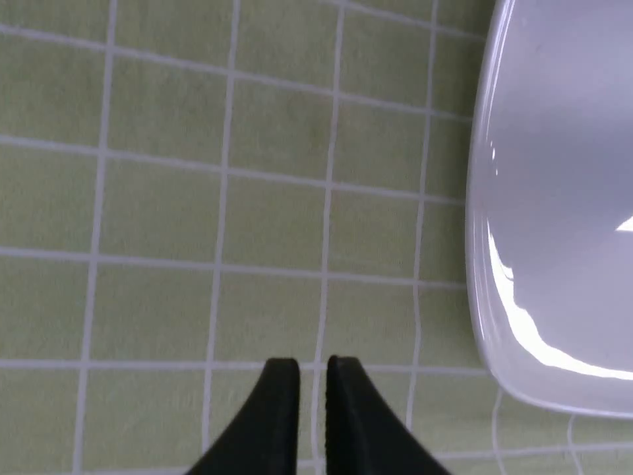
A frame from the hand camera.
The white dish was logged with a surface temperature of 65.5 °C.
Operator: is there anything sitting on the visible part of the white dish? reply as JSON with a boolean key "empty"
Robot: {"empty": true}
Operator: Depth of the plate at pixel (577, 277) from the viewer? Round it.
Robot: The plate at pixel (577, 277) sits about 31 centimetres away.
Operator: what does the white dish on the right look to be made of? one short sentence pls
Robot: It looks like a smooth, glossy material such as glazed ceramic or plastic.
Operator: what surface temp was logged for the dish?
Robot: 65.5 °C
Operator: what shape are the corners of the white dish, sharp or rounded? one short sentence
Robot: The dish's visible corner is rounded.
